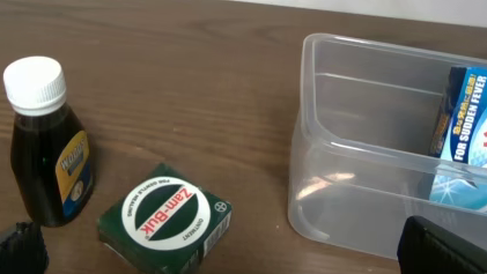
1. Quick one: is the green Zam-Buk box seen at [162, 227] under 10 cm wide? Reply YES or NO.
YES
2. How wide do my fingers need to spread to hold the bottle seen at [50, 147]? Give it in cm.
4.4
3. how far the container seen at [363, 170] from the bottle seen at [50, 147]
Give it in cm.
17.5
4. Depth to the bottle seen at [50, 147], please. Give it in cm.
21.5
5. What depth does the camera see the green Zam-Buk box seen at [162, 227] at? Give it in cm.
23.1
